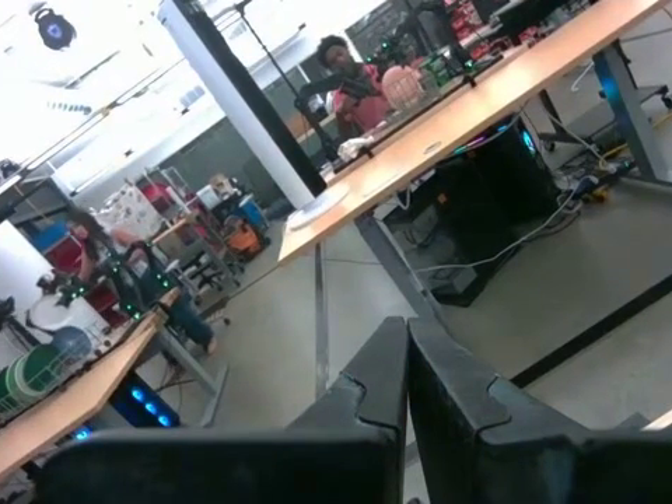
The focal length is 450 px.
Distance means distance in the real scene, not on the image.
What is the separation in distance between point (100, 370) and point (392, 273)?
1.654 meters

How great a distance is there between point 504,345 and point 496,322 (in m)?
0.161

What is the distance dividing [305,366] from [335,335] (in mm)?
251

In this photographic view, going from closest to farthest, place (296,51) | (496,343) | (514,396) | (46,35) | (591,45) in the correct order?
1. (514,396)
2. (591,45)
3. (496,343)
4. (296,51)
5. (46,35)

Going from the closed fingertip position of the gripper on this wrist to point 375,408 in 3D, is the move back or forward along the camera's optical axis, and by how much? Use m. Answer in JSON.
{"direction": "back", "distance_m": 0.047}

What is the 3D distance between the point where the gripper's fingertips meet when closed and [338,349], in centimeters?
250.2

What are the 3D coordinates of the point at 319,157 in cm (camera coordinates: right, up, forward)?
(-8.7, 52.6, 255.0)

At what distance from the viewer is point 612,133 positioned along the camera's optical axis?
2.406m

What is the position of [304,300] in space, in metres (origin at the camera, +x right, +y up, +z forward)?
(-0.242, -0.380, 3.574)

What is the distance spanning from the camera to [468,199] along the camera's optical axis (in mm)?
2092

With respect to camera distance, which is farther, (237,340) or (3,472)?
(237,340)

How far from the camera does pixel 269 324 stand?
3.596 meters

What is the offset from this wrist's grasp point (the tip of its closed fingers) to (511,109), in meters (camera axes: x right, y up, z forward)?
(0.557, 0.484, 1.340)

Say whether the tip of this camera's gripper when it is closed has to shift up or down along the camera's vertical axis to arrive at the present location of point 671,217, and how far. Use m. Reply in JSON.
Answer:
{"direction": "up", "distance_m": 0.158}

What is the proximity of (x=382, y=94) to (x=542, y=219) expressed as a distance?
1.071 m

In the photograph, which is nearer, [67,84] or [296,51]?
[296,51]

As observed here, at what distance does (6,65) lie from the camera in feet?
12.390

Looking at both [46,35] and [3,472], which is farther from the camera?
[46,35]

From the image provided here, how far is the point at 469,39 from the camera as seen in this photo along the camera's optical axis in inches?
99.68

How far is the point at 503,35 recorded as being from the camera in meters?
2.506

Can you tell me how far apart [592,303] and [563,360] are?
286 millimetres

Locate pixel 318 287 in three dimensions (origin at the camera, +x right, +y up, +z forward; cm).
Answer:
(-13.4, -28.4, 360.6)

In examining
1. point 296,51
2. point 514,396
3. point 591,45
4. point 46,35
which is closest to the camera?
point 514,396

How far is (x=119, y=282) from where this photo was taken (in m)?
3.067

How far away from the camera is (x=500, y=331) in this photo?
181.6 centimetres

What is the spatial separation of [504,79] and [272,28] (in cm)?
158.4

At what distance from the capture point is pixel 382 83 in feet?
7.840
